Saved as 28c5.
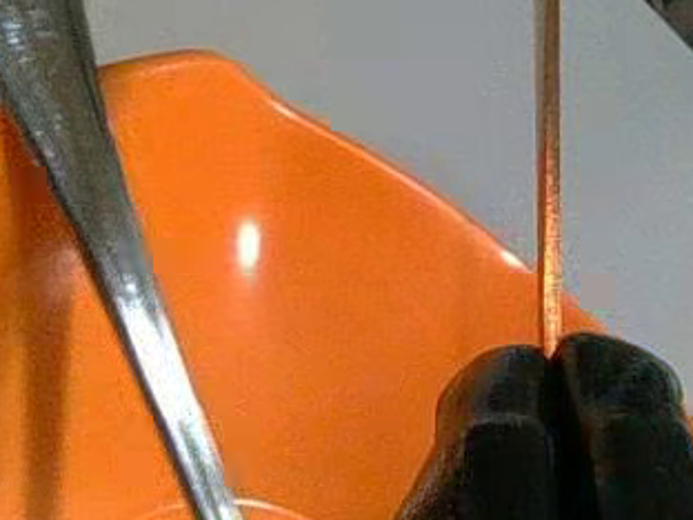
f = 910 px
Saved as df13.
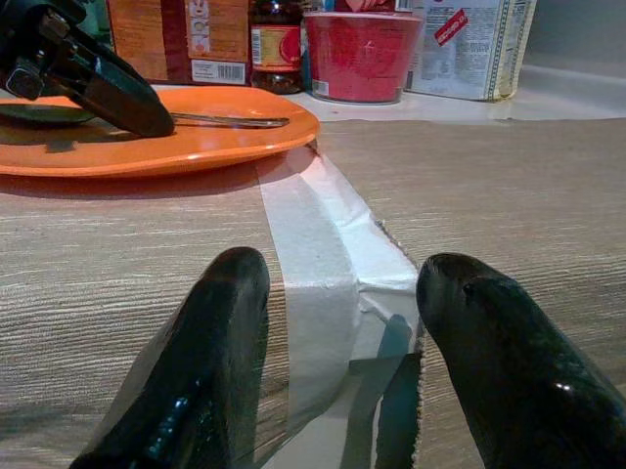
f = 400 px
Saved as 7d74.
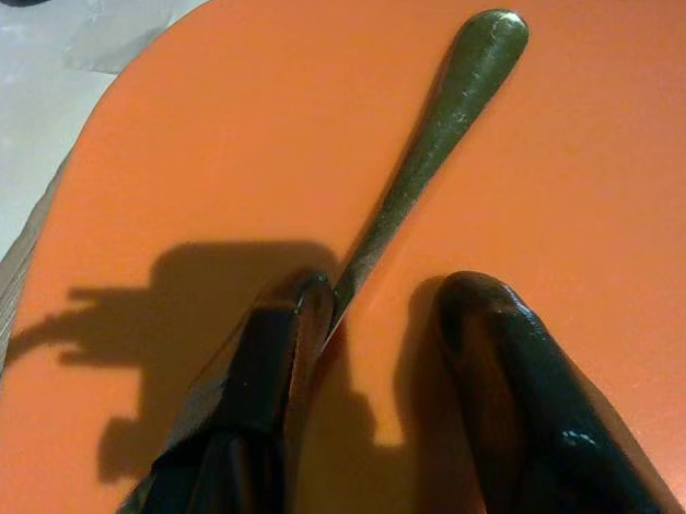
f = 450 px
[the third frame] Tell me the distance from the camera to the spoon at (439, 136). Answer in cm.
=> About 11.6 centimetres
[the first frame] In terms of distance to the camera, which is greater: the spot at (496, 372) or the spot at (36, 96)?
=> The spot at (36, 96)
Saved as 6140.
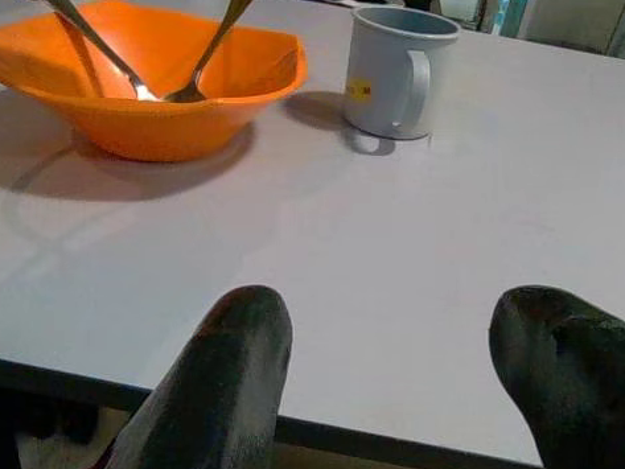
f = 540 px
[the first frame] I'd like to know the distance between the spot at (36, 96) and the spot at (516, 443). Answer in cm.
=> About 7.9 centimetres
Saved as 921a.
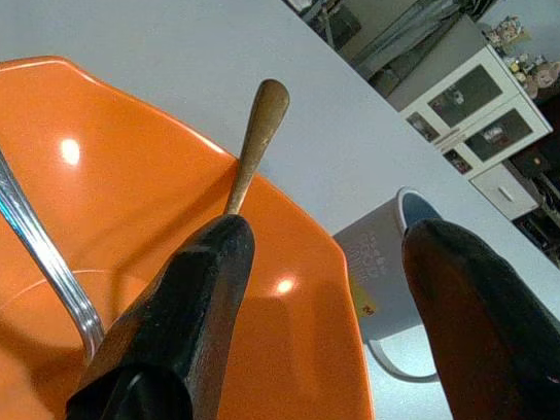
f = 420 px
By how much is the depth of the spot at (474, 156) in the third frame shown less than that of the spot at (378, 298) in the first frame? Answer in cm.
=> 6.9 centimetres
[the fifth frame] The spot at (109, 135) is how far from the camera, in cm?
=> About 16.7 centimetres
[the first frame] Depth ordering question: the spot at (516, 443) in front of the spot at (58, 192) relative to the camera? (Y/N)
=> Y
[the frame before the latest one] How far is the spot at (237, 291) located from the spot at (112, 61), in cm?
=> About 33.6 centimetres
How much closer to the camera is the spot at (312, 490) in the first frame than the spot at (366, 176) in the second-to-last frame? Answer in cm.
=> 16.8 centimetres
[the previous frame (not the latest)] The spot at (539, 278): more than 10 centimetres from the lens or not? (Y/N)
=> Y
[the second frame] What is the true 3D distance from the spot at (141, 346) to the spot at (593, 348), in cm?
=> About 16.0 centimetres
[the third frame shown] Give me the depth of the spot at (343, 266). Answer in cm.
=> About 11.1 centimetres
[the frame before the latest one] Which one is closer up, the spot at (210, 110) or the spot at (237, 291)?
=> The spot at (237, 291)
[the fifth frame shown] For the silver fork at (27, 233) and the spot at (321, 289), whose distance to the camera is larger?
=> The spot at (321, 289)
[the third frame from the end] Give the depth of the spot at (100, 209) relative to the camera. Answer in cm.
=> About 12.0 centimetres
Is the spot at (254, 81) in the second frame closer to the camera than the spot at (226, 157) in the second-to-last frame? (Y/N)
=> N
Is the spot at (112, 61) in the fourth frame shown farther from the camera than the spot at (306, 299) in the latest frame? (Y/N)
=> Y
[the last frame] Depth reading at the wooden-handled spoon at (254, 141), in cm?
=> About 20.7 centimetres
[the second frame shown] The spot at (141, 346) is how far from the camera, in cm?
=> About 10.8 centimetres
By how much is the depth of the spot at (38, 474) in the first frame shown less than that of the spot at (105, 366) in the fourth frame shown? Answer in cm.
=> 5.6 centimetres
